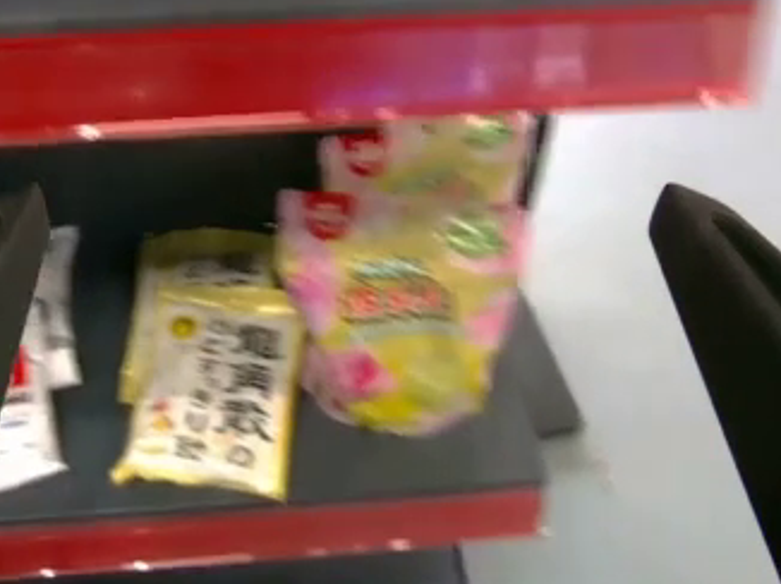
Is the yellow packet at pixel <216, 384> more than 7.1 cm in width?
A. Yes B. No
A
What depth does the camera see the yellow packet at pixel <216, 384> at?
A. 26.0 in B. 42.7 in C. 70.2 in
A
